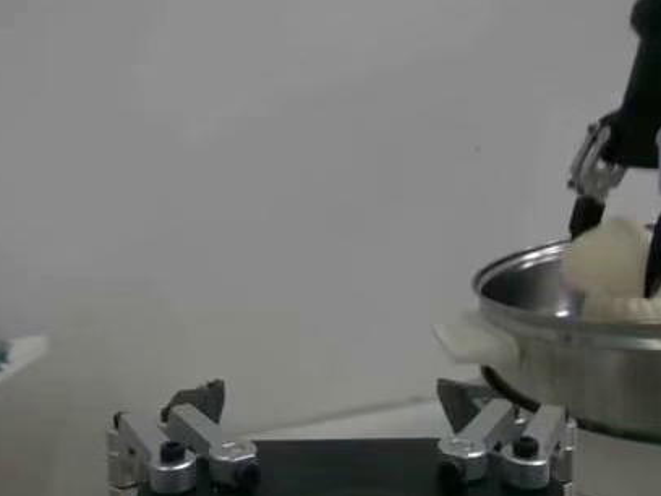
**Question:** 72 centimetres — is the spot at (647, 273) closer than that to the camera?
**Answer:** yes

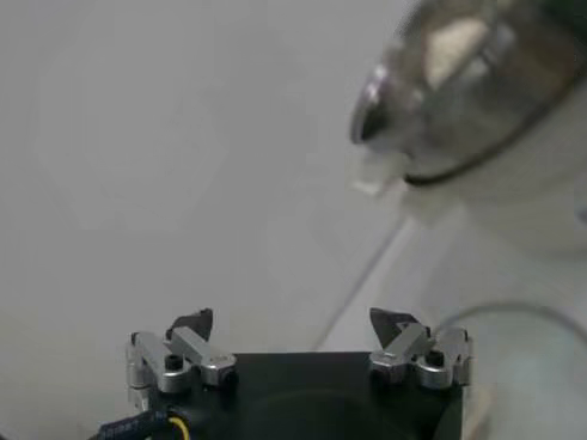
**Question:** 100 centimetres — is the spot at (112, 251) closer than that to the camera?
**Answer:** yes

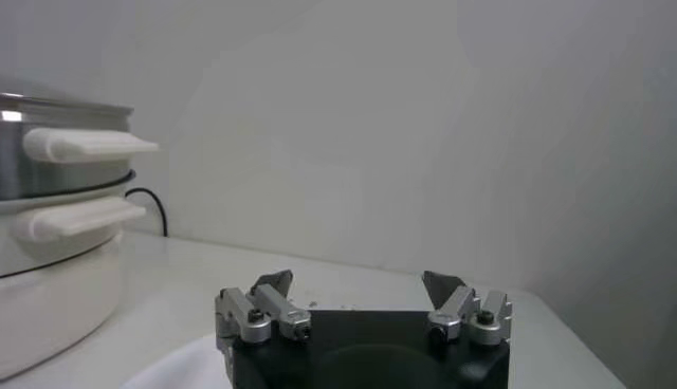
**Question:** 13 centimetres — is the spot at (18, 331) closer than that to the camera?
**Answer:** no

